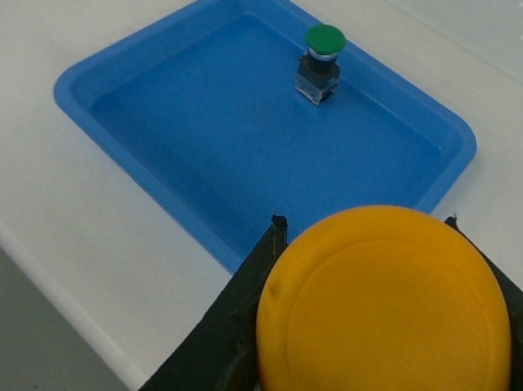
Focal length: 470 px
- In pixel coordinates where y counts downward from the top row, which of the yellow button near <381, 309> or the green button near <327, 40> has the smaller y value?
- the green button
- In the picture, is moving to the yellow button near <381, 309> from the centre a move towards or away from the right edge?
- towards
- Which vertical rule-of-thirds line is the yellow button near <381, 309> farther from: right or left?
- left
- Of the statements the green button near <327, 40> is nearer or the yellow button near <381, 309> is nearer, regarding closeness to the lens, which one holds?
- the yellow button is nearer
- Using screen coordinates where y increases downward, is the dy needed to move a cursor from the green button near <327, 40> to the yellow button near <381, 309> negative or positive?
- positive
